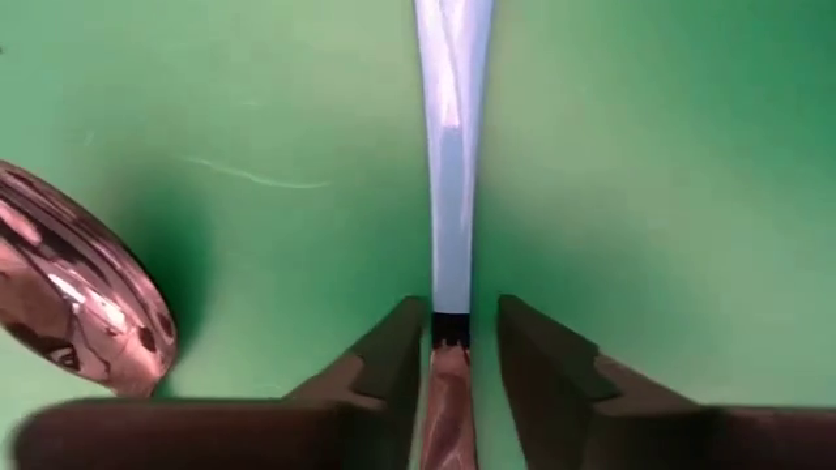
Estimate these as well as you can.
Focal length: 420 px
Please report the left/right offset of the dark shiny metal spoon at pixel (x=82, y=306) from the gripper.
0.086 meters left
